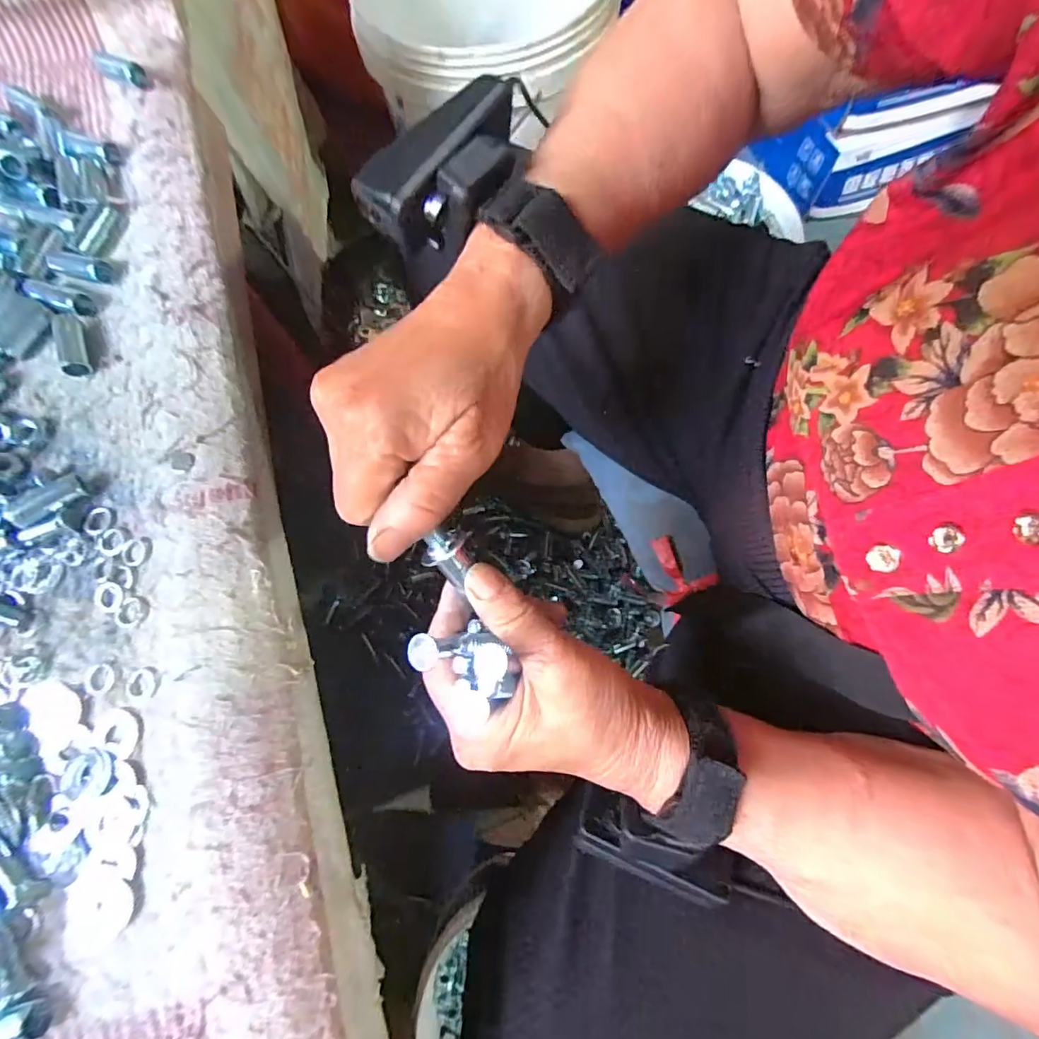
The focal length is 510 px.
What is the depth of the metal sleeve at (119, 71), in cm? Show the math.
Endpoints: (93, 61), (152, 80)
Actual size ≈ 3.9 cm
Apparent size = √((152 - 93)² + (80 - 61)²) = 62 px
Distance = focal length · actual size / apparent size = 510 · 3.9 / 62 = 32.1 cm
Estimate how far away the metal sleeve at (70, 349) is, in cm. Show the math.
Endpoints: (64, 313), (78, 377)
Actual size ≈ 3.6 cm
Apparent size = √((78 - 64)² + (377 - 313)²) = 66 px
Distance = focal length · actual size / apparent size = 510 · 3.6 / 66 = 27.8 cm
